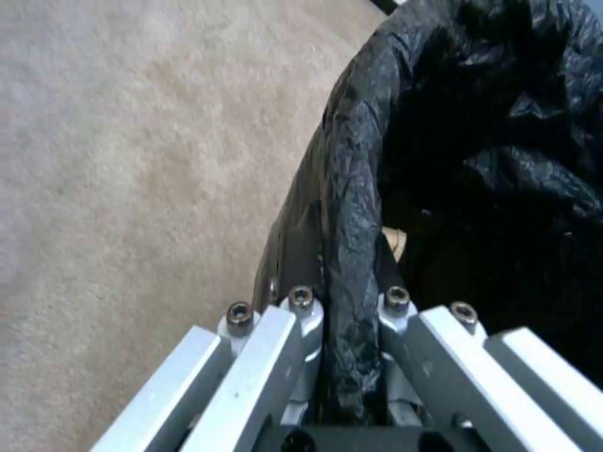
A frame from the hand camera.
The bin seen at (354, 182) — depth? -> About 10.2 cm.
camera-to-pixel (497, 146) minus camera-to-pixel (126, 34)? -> About -33.6 cm.
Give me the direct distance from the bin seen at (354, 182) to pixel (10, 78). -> About 52.7 cm.
